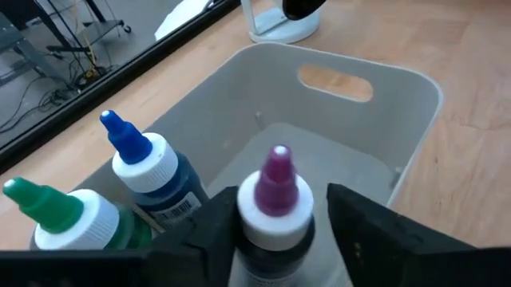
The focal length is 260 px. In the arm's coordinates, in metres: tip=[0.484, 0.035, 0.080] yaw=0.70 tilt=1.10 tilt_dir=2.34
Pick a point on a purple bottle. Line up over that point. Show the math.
Purple bottle: at (275, 199)
Where the gripper would land: (291, 262)
Gap right in the image ≈ -0.001 m
Gap up in the image ≈ -0.017 m, ignoring height (the point only appears above the landing spot because of the viewpoint)
Image right, in the arm's axes = (cos(yaw), sin(yaw)) = (cos(0.70), sin(0.70)) = (0.765, 0.644)
Image up, in the arm's axes = (-sin(yaw), cos(yaw)) = (-0.644, 0.765)
Move = gap right * image right + gap up * image up = -0.001 * (0.765, 0.644) + (-0.017) * (-0.644, 0.765) = (0.010, -0.014) m
Goal = tip + move = (0.484, 0.035) + (0.010, -0.014) = (0.494, 0.021) m
Distance to move = sqrt(0.010^2 + (-0.014)^2) = 0.017 m
Lined up before the move (within 0.02 m)? 0.017 < 0.02, so yes
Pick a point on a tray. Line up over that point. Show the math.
Tray: at (415, 88)
Where the gripper would land: (291, 262)
Gap right in the image ≈ 0.082 m
Gap up in the image ≈ 0.067 m
Image right, in the arm's axes = (cos(yaw), sin(yaw)) = (cos(0.70), sin(0.70)) = (0.765, 0.644)
Image up, in the arm's axes = (-sin(yaw), cos(yaw)) = (-0.644, 0.765)
Move = gap right * image right + gap up * image up = 0.082 * (0.765, 0.644) + 0.067 * (-0.644, 0.765) = (0.020, 0.104) m
Goal = tip + move = (0.484, 0.035) + (0.020, 0.104) = (0.504, 0.139) m
Distance to move = sqrt(0.020^2 + 0.104^2) = 0.106 m
Lined up before the move (within 0.02 m)? 0.106 >= 0.02, so no
